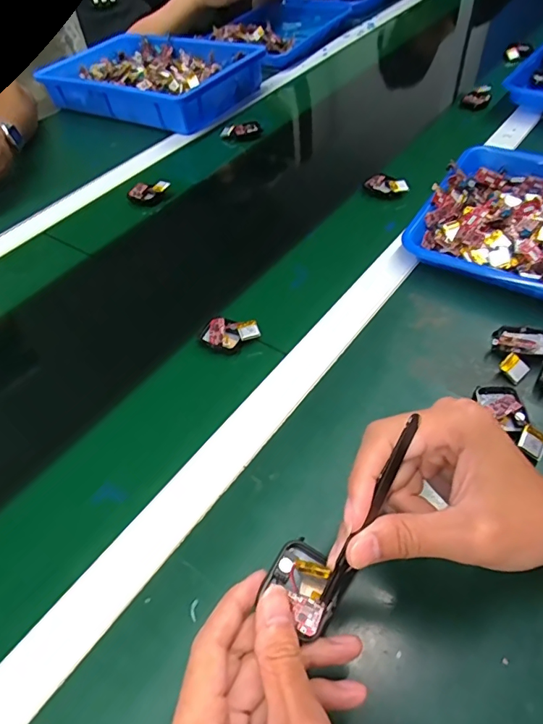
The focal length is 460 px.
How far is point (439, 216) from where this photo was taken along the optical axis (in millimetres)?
504

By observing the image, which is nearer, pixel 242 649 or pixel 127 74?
pixel 242 649

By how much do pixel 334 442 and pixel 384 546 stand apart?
15.2 cm

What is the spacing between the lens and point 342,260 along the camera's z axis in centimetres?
54.5

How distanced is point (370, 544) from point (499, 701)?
0.139 metres

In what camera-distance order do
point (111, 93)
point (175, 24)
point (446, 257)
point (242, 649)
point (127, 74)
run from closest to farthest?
point (242, 649)
point (446, 257)
point (111, 93)
point (127, 74)
point (175, 24)

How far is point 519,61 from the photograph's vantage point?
0.842 m

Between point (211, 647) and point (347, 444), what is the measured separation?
0.650ft

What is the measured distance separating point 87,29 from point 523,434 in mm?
1219

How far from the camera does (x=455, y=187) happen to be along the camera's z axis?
1.736 ft

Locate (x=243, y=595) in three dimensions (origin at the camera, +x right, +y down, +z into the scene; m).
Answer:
(-0.014, 0.120, 0.237)

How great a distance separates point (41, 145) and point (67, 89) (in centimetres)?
12.8

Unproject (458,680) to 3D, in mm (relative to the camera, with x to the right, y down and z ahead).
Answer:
(111, 189, 273)

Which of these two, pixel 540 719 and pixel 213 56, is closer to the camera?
pixel 540 719

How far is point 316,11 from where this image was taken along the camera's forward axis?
107.9 cm

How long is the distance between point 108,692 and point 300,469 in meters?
0.187

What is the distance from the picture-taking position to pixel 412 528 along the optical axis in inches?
8.89

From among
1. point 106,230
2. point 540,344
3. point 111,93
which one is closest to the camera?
point 540,344

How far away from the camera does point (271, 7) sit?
3.716ft

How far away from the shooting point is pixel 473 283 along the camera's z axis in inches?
18.74

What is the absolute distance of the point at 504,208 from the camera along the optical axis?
1.638 ft

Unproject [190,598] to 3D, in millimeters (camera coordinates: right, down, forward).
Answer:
(-54, 158, 308)

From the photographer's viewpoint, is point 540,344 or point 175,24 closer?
point 540,344
